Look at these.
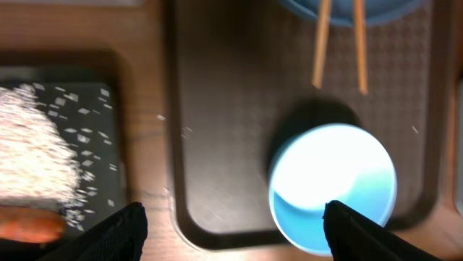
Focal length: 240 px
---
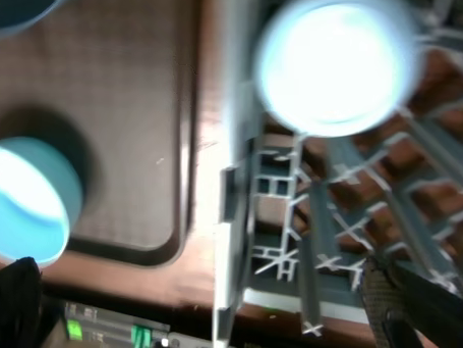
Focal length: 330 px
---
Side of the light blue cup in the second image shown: left.
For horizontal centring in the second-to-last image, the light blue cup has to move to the left.
